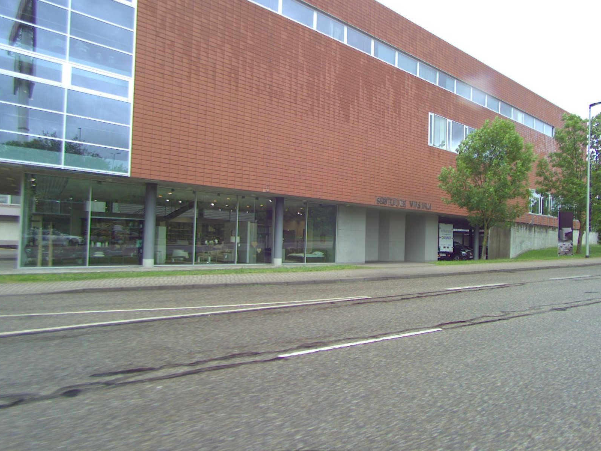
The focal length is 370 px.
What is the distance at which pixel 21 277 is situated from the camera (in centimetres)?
1237

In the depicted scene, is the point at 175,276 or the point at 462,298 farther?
the point at 175,276

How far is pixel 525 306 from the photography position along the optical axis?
7919mm

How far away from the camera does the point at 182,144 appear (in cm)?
1809

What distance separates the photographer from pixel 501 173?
21.3 metres

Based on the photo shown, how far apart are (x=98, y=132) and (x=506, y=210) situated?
78.2 ft

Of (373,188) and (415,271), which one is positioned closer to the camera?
(415,271)

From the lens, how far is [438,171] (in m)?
24.4

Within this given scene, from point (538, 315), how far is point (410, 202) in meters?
21.5

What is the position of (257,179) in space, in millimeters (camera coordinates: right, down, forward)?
(-2365, -2412, 20329)

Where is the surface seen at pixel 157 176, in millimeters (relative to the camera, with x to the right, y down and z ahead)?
(-6640, -2188, 17357)

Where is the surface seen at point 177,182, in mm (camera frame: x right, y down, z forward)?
(-6156, -2089, 18681)

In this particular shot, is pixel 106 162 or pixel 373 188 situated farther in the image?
pixel 373 188

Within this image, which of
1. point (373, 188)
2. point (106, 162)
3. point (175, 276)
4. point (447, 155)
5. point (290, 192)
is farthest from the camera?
point (447, 155)

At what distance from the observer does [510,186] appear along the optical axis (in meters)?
21.9

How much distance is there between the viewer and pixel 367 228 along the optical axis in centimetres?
2768

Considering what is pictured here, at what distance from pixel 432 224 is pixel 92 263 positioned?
1043 inches

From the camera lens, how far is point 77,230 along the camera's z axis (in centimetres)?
2791

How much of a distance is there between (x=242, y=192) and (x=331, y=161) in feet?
19.4

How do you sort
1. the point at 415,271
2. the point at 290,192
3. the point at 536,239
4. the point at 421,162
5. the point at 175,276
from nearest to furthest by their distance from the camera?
the point at 175,276 < the point at 415,271 < the point at 290,192 < the point at 421,162 < the point at 536,239

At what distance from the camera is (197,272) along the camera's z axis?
1354cm

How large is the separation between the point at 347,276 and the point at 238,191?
34.8 feet

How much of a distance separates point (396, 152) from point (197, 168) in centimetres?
1498
